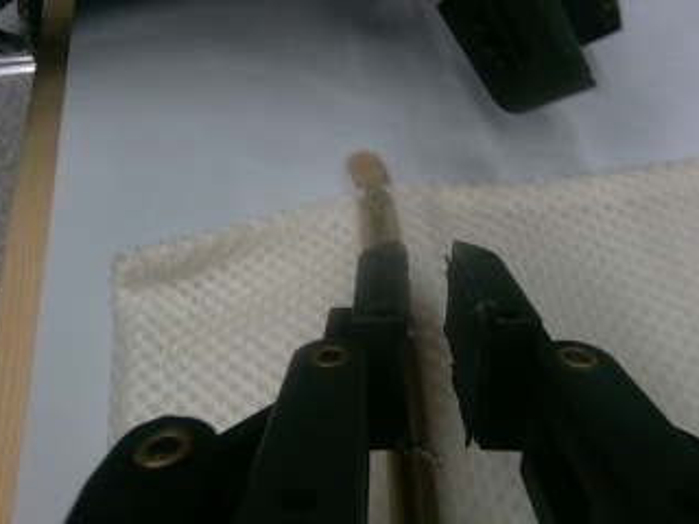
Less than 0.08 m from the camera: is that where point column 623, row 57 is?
No.
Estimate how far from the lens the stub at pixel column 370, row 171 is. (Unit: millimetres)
Approx. 152 mm.
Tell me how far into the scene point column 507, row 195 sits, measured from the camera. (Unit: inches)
Approx. 5.6 in.
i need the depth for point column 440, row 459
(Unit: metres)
Approx. 0.110 m.
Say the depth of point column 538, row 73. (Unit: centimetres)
Approx. 13.0 cm.
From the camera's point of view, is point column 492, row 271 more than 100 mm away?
No.
